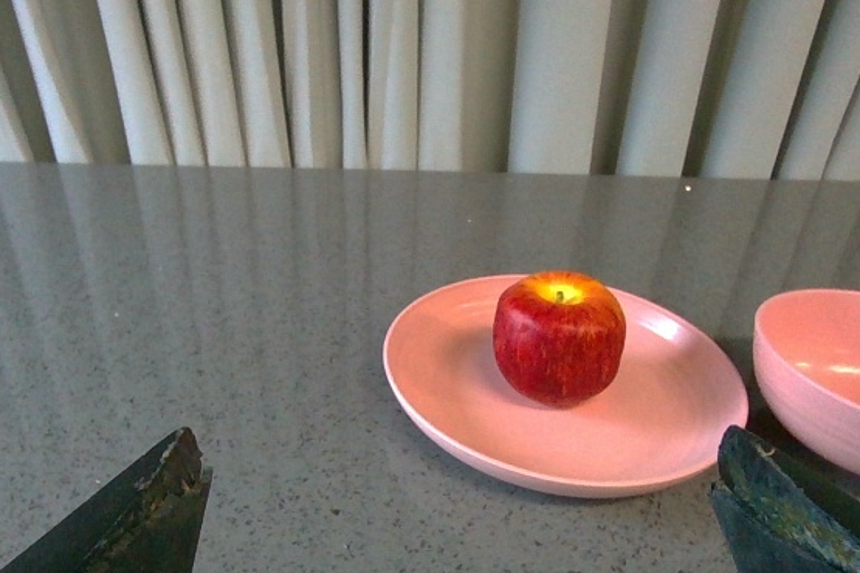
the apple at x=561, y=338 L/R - Right
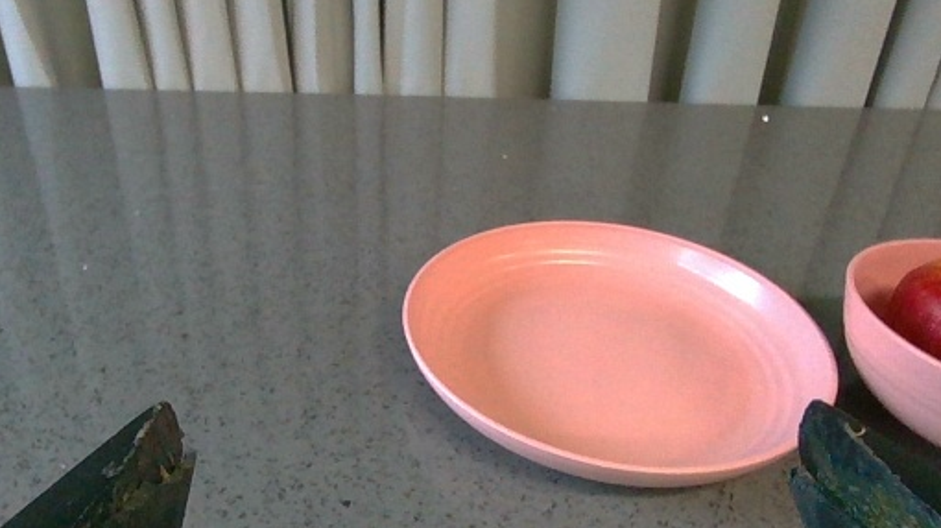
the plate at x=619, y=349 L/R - Right
